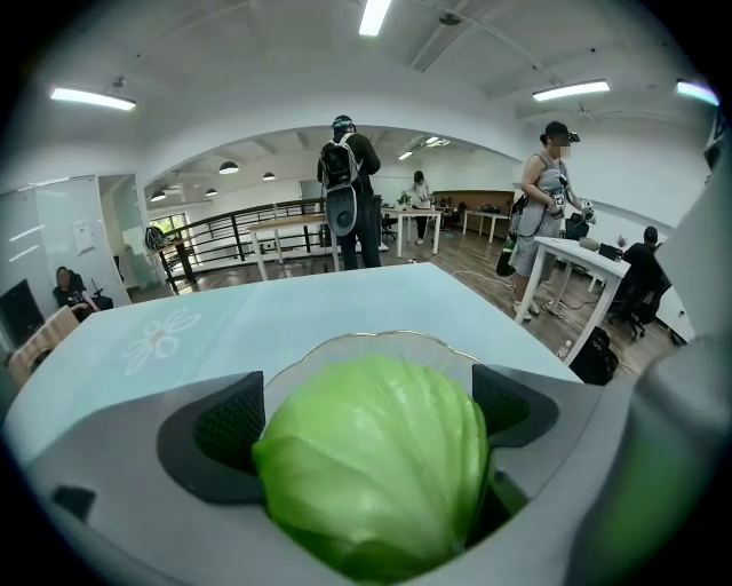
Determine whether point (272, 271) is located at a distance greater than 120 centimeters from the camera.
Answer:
Yes.
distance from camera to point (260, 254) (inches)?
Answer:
70 inches.
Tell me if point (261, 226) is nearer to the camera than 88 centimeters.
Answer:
No.
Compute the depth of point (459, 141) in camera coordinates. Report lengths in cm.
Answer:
232 centimeters.
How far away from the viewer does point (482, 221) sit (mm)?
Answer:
4544 millimeters.
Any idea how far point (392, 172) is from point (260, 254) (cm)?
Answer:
520 centimeters.
